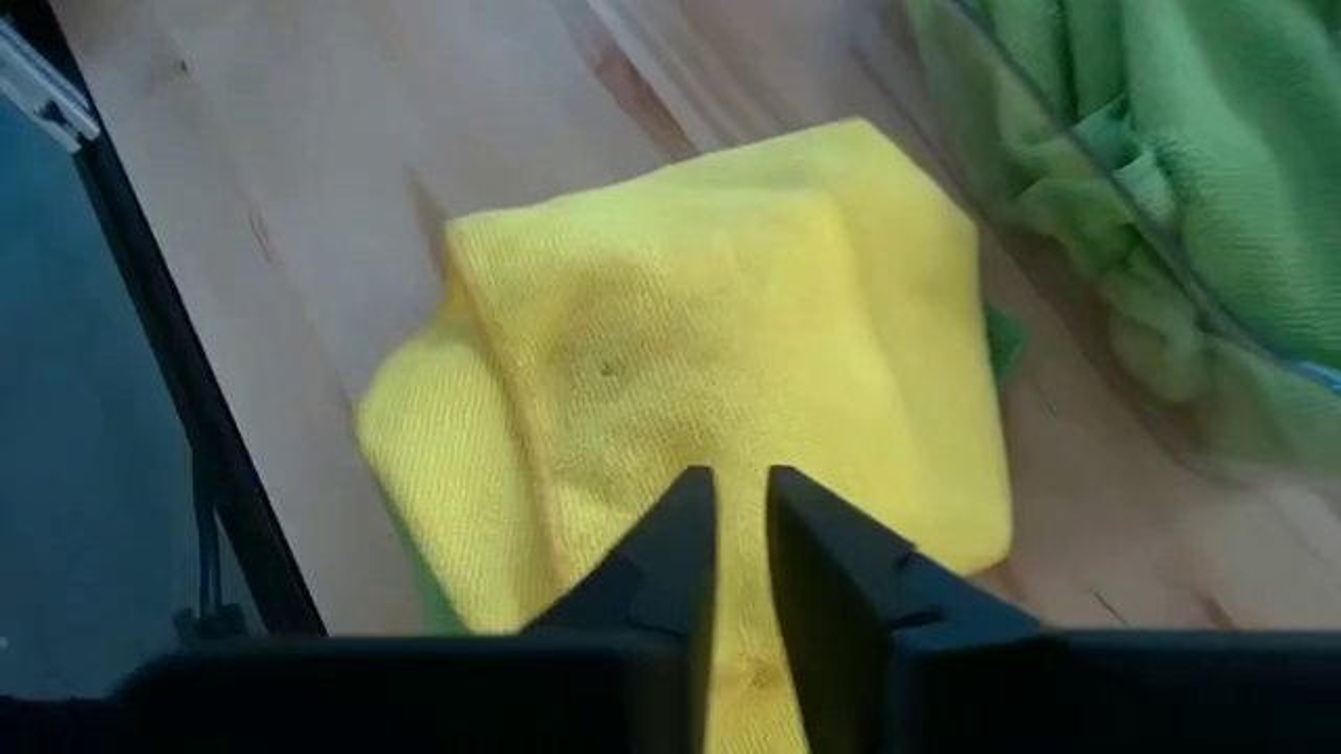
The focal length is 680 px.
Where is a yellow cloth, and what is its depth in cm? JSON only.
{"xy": [715, 315], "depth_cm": 18.5}
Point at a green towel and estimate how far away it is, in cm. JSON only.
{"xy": [1189, 84], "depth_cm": 17.3}
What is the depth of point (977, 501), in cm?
20.1
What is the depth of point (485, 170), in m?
0.292
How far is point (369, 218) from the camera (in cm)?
29.9
